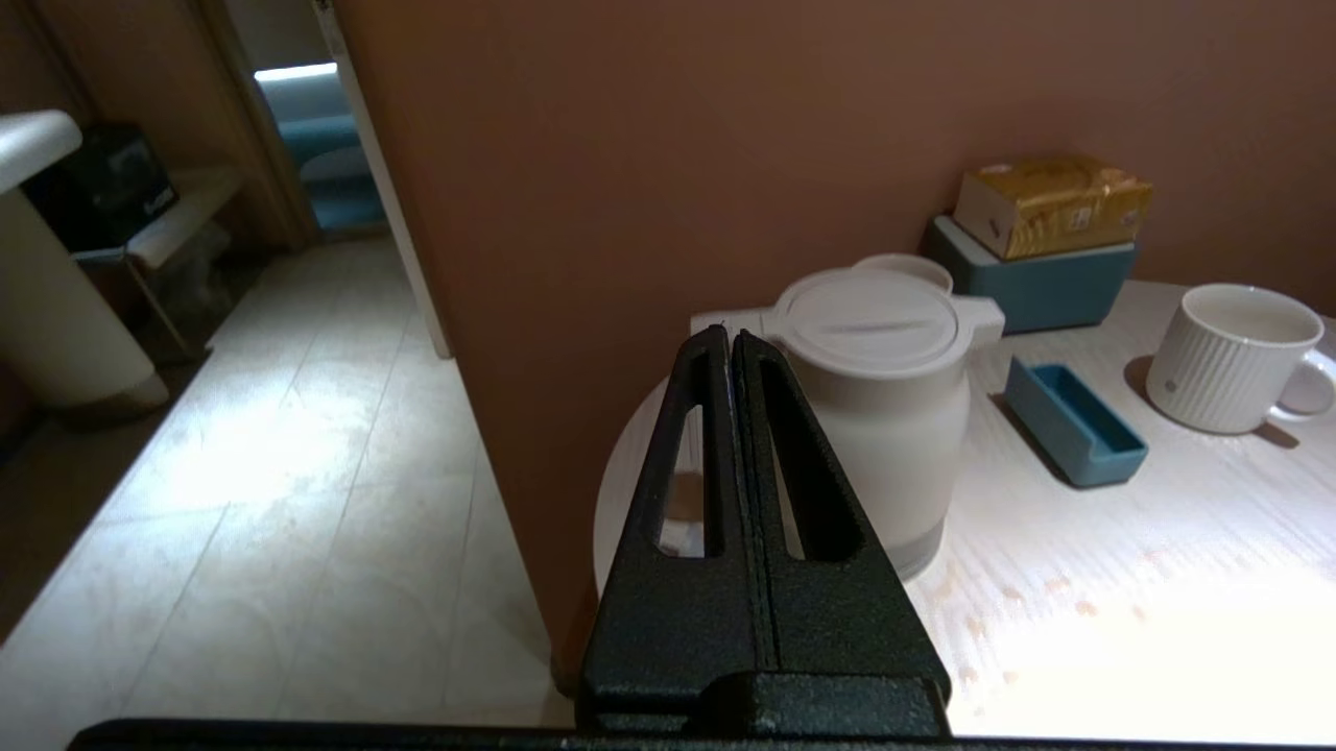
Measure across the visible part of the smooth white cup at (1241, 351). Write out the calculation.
Real size ≈ 12.9 cm
Edge pixels: (1241, 285), (1241, 432)
Size in the image = 432 - 285 = 147 px
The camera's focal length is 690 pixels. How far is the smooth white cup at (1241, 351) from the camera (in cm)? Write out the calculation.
Depth = focal length * real size / size in the image = 690 * 12.9 / 147 = 60.6 cm
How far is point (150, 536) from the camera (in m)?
1.655
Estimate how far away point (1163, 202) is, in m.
0.771
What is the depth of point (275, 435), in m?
1.899
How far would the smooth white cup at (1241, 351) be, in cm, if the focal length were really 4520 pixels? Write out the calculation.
Depth = focal length * real size / size in the image = 4520 * 12.9 / 147 = 396.7 cm
